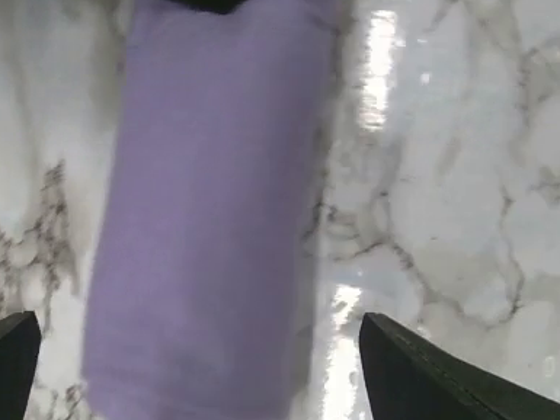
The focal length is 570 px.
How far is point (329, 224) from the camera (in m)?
0.259
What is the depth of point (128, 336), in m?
0.227
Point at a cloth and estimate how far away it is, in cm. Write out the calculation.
Position in the image: (195, 269)
Opposite edges: (112, 184), (304, 208)
Size in pixels = √((304 - 112)² + (208 - 184)²) = 193 px
Actual size ≈ 8.0 cm
Distance = focal length × actual size / size in pixels = 570 × 8.0 / 193 = 23.6 cm
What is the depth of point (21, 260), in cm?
31.9
